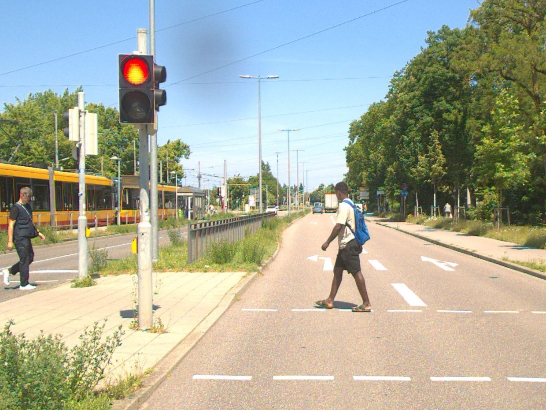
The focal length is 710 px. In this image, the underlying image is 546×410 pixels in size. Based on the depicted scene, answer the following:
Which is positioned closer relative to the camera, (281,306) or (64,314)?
(64,314)

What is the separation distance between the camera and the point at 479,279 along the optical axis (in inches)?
562

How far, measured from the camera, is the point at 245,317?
963 cm

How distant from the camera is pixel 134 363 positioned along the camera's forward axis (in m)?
6.46

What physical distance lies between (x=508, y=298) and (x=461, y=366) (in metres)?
5.15

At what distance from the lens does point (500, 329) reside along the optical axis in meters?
8.57

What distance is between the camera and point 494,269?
16.6 metres

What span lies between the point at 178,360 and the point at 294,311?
137 inches

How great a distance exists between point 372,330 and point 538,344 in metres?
1.96

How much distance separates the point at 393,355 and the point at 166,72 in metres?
4.14

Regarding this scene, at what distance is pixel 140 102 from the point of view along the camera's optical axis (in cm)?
817

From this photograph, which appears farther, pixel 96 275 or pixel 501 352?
pixel 96 275

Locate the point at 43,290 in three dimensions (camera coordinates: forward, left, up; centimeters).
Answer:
(1305, 405, -145)

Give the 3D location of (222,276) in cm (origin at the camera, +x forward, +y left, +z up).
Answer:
(1407, 99, -133)

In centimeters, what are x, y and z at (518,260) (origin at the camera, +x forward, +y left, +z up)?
(1762, -624, -134)

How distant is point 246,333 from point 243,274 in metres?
5.96

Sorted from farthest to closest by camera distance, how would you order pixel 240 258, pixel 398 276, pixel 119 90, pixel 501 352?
1. pixel 240 258
2. pixel 398 276
3. pixel 119 90
4. pixel 501 352

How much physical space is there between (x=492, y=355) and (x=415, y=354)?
2.61 feet

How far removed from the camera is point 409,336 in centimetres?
822

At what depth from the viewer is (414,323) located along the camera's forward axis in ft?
29.4

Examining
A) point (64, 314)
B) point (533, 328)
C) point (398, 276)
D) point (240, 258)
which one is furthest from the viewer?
point (240, 258)

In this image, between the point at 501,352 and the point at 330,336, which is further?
the point at 330,336

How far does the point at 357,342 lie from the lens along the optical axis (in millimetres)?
7779
